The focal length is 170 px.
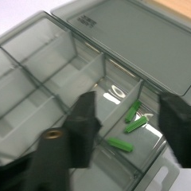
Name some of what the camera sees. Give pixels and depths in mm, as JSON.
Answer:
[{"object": "box", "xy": [25, 80], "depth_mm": 186}]

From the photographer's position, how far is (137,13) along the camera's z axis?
24.9cm

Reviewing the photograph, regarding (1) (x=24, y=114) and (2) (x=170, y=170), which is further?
(1) (x=24, y=114)

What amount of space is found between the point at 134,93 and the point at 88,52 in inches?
3.56

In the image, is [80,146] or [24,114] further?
[24,114]

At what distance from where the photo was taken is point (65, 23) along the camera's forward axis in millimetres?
198

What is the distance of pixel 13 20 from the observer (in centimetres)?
26.8

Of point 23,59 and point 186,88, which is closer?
point 186,88

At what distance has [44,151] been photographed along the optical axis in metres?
0.06

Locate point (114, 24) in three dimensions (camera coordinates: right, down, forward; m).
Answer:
(0.028, -0.100, 0.241)

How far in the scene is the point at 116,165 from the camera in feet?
0.53

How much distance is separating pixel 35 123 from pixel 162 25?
20.7 cm

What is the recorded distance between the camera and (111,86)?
200 millimetres

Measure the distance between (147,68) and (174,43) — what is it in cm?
5.7

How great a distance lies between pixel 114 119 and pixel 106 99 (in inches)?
1.46

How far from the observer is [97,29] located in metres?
0.23

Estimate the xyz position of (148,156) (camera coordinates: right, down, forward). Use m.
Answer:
(0.051, 0.058, 0.161)

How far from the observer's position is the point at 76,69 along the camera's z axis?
216 millimetres
